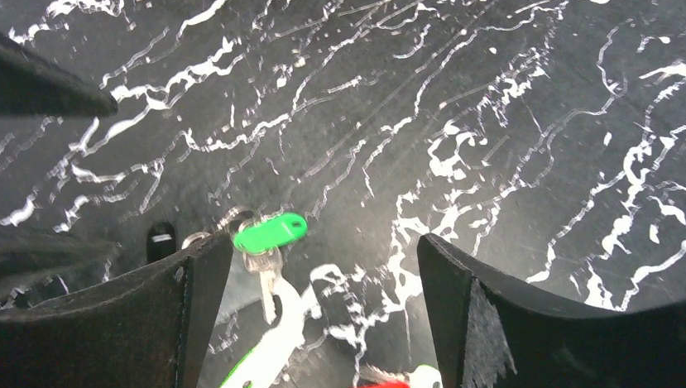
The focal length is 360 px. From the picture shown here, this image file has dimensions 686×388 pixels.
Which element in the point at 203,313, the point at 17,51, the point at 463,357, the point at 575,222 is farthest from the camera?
the point at 575,222

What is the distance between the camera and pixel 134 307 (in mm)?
77

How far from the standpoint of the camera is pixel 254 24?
0.946 ft

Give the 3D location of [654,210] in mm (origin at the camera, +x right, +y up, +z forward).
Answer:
(206, -11, 235)

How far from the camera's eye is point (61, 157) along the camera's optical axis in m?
0.267

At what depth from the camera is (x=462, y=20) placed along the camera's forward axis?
280mm

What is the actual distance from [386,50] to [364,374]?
9.05 inches

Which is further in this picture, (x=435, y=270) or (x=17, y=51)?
(x=17, y=51)

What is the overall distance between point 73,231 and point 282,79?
0.613 ft

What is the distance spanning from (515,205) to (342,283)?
0.417ft

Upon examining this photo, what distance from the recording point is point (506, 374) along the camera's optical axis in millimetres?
71

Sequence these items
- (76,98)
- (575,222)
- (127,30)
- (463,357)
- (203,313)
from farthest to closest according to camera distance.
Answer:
(127,30) > (575,222) > (76,98) > (203,313) > (463,357)

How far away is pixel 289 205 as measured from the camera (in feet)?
0.816

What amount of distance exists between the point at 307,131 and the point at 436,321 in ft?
0.582

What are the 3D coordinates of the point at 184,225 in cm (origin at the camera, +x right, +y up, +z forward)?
(-11.0, -2.2, 24.9)

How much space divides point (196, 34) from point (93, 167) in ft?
0.429

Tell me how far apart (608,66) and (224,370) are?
34.2 cm

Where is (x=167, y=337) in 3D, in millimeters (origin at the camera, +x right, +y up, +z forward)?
(-45, -37, 91)

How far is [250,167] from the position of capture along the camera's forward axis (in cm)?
25.7

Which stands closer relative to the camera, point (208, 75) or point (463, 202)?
point (463, 202)

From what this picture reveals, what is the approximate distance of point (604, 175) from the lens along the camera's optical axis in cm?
24.3

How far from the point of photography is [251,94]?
272 millimetres

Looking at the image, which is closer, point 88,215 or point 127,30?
point 88,215
